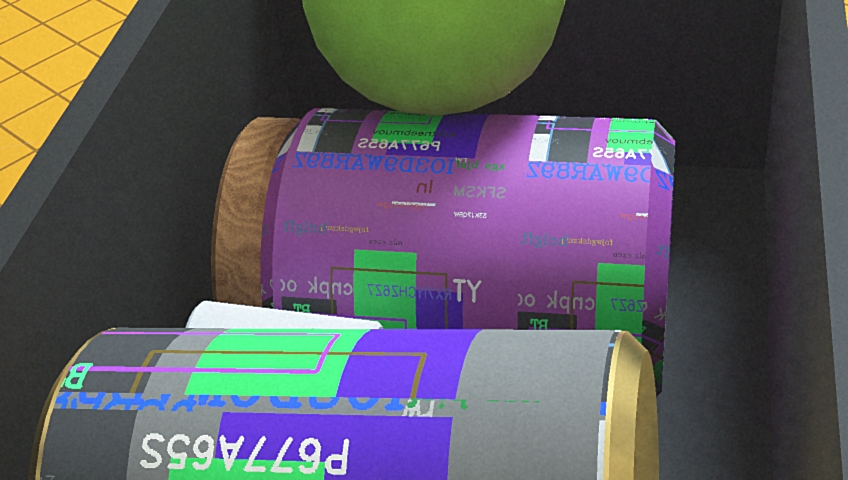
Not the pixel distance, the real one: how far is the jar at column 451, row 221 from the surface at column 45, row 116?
Roughly 0.269 metres
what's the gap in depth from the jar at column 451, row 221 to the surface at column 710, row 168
Roughly 0.134 metres
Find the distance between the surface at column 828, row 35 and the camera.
Roughly 0.342 metres
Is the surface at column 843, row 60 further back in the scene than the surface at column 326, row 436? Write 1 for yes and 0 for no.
1
